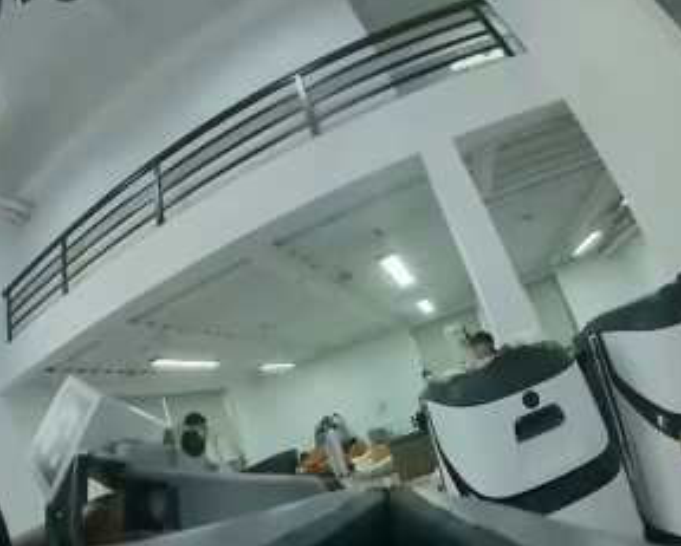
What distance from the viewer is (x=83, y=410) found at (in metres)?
0.169

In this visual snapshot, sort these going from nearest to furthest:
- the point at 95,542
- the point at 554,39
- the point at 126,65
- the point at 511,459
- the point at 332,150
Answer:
the point at 95,542, the point at 511,459, the point at 554,39, the point at 332,150, the point at 126,65

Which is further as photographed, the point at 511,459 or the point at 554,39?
the point at 554,39

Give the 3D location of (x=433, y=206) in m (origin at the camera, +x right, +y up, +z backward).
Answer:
(0.857, 0.630, -3.250)

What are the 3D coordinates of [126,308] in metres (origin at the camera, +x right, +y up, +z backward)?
(-1.873, -0.272, -2.935)

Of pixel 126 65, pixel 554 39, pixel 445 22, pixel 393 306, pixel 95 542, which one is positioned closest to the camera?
pixel 95 542

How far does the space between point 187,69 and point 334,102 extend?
190.1 cm

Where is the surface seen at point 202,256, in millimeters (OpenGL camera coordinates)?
(-1015, 132, -2597)

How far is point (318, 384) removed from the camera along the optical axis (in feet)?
20.675

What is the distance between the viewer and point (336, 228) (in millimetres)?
3210

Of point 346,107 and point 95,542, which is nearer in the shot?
point 95,542

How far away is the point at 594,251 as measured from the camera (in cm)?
559.2

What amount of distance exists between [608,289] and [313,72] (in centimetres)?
590.8

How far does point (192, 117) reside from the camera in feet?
10.934

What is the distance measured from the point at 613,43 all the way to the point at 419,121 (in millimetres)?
1203

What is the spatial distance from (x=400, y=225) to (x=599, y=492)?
9.552 ft

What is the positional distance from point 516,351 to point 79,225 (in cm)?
439.1

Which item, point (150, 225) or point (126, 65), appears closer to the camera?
point (150, 225)

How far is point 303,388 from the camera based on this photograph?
250.54 inches

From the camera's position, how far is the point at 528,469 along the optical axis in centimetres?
85.9

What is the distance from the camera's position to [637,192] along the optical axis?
4.910 feet

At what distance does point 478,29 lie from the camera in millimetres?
2486

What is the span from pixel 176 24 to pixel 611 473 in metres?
4.921
